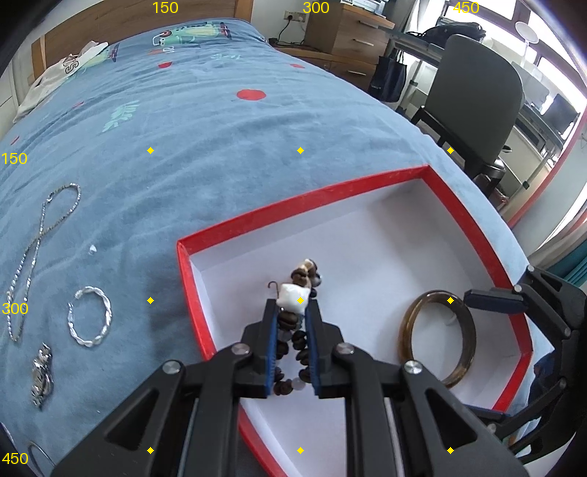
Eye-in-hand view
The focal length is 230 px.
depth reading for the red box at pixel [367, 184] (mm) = 151
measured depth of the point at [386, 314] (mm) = 131
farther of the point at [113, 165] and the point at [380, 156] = point at [380, 156]
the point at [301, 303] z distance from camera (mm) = 107
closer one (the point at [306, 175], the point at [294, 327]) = point at [294, 327]
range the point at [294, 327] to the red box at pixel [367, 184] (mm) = 109
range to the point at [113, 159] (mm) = 163
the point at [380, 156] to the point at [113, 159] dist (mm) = 286
